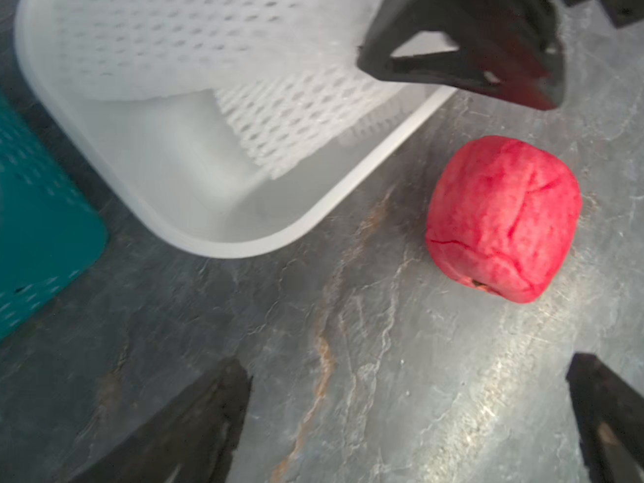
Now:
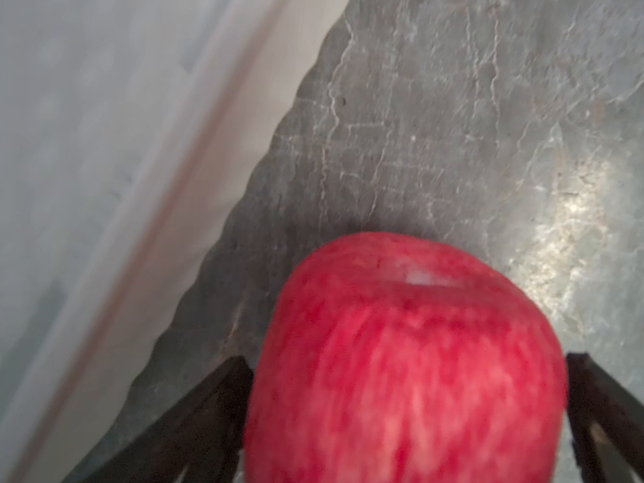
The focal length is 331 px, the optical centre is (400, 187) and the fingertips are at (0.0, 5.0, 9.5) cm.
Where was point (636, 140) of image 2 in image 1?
[615, 161]
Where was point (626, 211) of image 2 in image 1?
[606, 198]
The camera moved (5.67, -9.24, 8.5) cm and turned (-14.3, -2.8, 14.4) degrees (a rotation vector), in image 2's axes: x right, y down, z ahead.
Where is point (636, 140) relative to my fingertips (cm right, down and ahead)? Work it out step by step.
In image 1: (615, 161)
Lens distortion: small
Corrected for the turn = (615, 161) rotated by (14.3, 2.8, -14.4) degrees = (631, 10)
Disparity in y = 10 − 140 = -130 px
Pixels from centre = 10 − 187 = -177 px
Depth = (focal length × move down − pixels from centre × move ahead) / disparity = (331 × (-9.24) − (-177) × 8.5) / (-130) = (-3058.44 − (-1504.5)) / (-130) = -1553.94 / (-130) = 12.0 cm
Right of the camera = (x − centre x) × depth / focal length = (636 − 400) × 12.0 / 331 = 8.6 cm
Down from the camera = (y − centre y) × depth / focal length = (140 − 187) × 12.0 / 331 = -1.7 cm
Offset = (right, down, depth) − fingertips = (8.6, -1.7, 12.0) − (0.0, 5.0, 9.5) = (8.6, -6.7, 2.5) cm
Would closing now pinch that exact spot? no
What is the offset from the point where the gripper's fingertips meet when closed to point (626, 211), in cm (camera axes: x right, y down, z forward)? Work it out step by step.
In image 1: (606, 198)
Lens distortion: small
Corrected for the turn = (606, 198) rotated by (14.3, 2.8, -14.4) degrees = (624, 55)
Disparity in y = 55 − 211 = -156 px
Pixels from centre = 55 − 187 = -132 px
Depth = (focal length × move down − pixels from centre × move ahead) / disparity = (331 × (-9.24) − (-132) × 8.5) / (-156) = (-3058.44 − (-1122)) / (-156) = -1936.44 / (-156) = 12.4 cm
Right of the camera = (x − centre x) × depth / focal length = (626 − 400) × 12.4 / 331 = 8.5 cm
Down from the camera = (y − centre y) × depth / focal length = (211 − 187) × 12.4 / 331 = 0.9 cm
Offset = (right, down, depth) − fingertips = (8.5, 0.9, 12.4) − (0.0, 5.0, 9.5) = (8.5, -4.1, 2.9) cm
Would closing now pinch that exact spot? no
